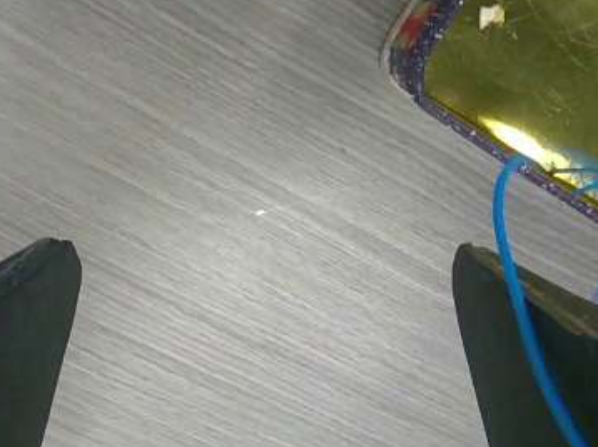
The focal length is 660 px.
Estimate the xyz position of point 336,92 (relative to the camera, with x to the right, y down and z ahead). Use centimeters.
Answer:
(1.5, -5.3, 26.2)

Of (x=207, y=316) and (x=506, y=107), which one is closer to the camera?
(x=506, y=107)

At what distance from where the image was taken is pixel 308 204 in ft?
0.912

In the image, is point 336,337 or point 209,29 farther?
point 336,337

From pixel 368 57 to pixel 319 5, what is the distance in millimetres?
28

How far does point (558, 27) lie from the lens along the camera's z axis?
0.839 ft

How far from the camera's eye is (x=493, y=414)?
0.418 ft

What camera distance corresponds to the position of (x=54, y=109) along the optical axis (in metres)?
0.256

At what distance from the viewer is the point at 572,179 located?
0.278 metres

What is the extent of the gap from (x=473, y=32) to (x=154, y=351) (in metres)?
0.193

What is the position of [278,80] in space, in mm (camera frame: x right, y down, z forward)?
(-8, -57, 258)

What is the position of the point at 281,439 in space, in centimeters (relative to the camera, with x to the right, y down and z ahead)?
(-0.9, 10.3, 31.9)

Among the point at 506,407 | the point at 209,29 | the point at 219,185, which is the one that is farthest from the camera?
the point at 219,185

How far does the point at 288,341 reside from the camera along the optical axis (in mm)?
300

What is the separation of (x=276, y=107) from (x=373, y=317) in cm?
10.5

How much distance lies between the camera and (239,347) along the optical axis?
30.0 cm

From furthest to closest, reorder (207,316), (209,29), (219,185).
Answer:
(207,316), (219,185), (209,29)

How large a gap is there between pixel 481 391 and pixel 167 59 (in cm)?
17.7

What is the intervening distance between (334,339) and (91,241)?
0.116 m

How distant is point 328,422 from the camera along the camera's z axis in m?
0.318

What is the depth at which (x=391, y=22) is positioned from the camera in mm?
253

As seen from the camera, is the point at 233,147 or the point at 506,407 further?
the point at 233,147

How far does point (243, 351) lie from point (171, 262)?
0.053 meters
